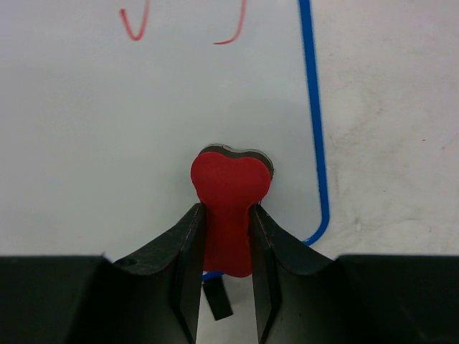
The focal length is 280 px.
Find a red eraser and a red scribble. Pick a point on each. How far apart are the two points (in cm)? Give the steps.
Red eraser: pixel (232, 178), depth ≈ 13.5 cm
Red scribble: pixel (123, 14), depth ≈ 11.8 cm
Offset in the image plane ≈ 8.4 cm
Depth offset = 13.5 − 11.8 = 1.7 cm
Straight-line distance = √(offset in the image plane² + depth offset²) = √(8.4² + 1.7²) = 8.6 cm
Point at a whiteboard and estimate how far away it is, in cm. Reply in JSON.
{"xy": [110, 114], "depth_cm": 13.3}
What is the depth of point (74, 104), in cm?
12.8
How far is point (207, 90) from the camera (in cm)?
13.6
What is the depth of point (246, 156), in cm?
13.7
